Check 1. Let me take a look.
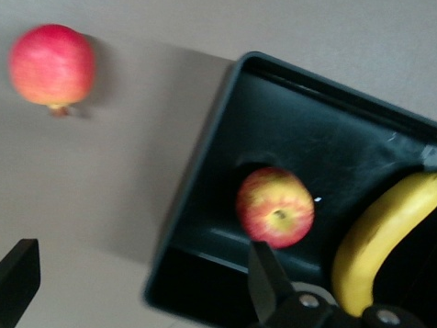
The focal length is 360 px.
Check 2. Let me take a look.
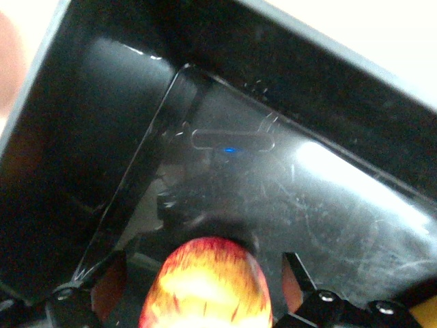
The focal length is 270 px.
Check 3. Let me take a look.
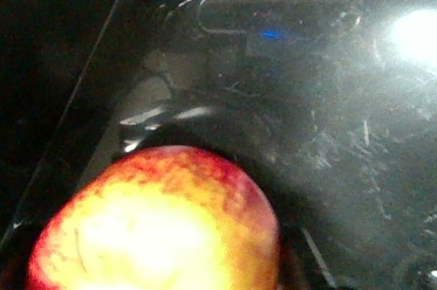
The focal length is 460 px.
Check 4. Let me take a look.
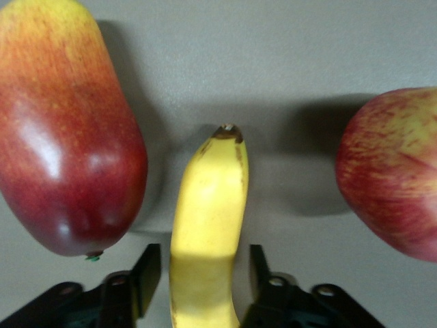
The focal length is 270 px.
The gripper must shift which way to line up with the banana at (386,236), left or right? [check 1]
Right.
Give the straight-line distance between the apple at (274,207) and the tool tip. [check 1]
0.191 meters from the fingertips.
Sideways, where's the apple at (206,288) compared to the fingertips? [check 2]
Best guess: 0.004 meters to the right.
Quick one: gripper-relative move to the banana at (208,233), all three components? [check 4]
0.005 meters to the right, 0.034 meters up and 0.035 meters back from the fingertips.
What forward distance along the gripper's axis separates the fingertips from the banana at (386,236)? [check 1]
0.178 meters in the pointing direction.
